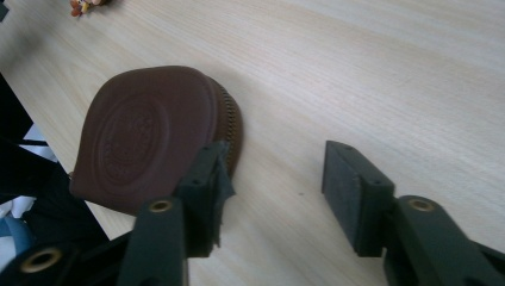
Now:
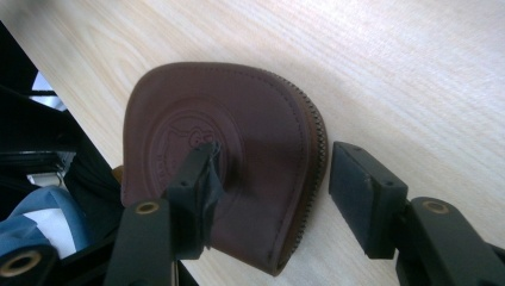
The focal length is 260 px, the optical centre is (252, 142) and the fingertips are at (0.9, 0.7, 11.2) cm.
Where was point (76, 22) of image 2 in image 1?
[61, 61]
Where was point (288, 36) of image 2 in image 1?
[216, 54]
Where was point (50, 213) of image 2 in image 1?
[2, 240]
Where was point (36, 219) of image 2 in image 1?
out of view
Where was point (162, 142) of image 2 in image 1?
[112, 130]
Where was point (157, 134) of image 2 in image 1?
[109, 124]
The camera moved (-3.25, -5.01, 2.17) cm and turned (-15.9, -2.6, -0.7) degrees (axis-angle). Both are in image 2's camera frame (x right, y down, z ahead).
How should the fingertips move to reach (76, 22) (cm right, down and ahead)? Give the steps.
Same point in image 1: (61, 61)
Lens distortion: small
Corrected for the turn = (61, 61) rotated by (15.9, 2.6, 0.7) degrees = (55, -26)
Parallax in y = -26 - 22 = -48 px
Pixels from centre = -26 - 142 = -168 px
Depth = (focal length * move down - pixels from centre * move ahead) / parallax = (260 * (-5.01) - (-168) * 2.17) / (-48) = (-1302.6 - (-364.56)) / (-48) = -938.04 / (-48) = 19.5 cm
Right of the camera ≈ -13.3 cm
Down from the camera ≈ -9.2 cm
From the fingertips = (right, down, depth) - fingertips = (-13.3, -9.2, 19.5) - (0.9, 0.7, 11.2) = (-14.2, -9.9, 8.3) cm
Would the fingertips close on that exact spot? no
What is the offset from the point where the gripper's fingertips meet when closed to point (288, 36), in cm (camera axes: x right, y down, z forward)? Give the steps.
Same point in image 1: (216, 54)
Lens distortion: small
Corrected for the turn = (216, 54) rotated by (15.9, 2.6, 0.7) degrees = (225, -37)
Parallax in y = -37 - 36 = -73 px
Pixels from centre = -37 - 142 = -179 px
Depth = (focal length * move down - pixels from centre * move ahead) / parallax = (260 * (-5.01) - (-179) * 2.17) / (-73) = (-1302.6 - (-388.43)) / (-73) = -914.17 / (-73) = 12.5 cm
Right of the camera = (x - centre x) * depth / focal length = (288 - 252) * 12.5 / 260 = 1.7 cm
Down from the camera = (y - centre y) * depth / focal length = (36 - 142) * 12.5 / 260 = -5.1 cm
From the fingertips = (right, down, depth) - fingertips = (1.7, -5.1, 12.5) - (0.9, 0.7, 11.2) = (0.8, -5.8, 1.3) cm
Would the fingertips close on that exact spot? no
